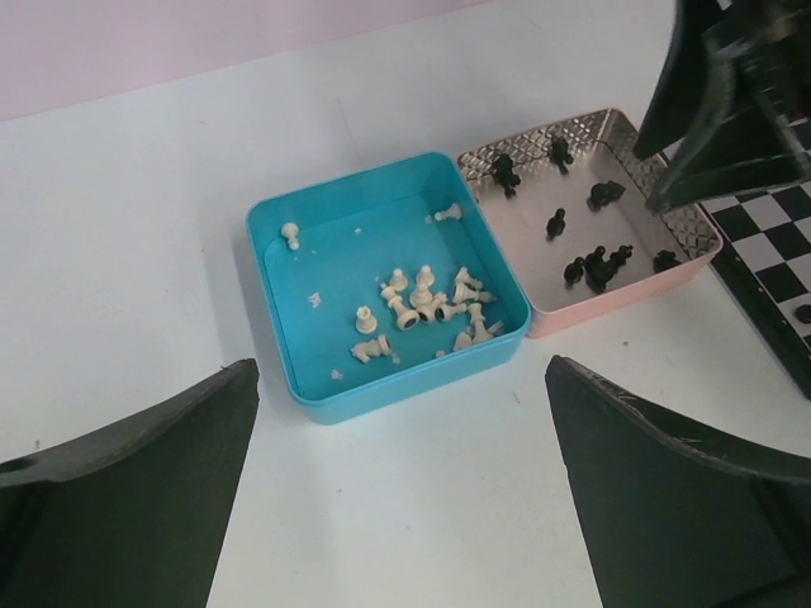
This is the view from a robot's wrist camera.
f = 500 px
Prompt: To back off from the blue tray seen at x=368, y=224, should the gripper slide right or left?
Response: right

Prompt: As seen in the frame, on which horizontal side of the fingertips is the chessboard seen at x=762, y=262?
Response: right

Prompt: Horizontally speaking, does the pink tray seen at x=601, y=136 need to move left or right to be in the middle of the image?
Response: left

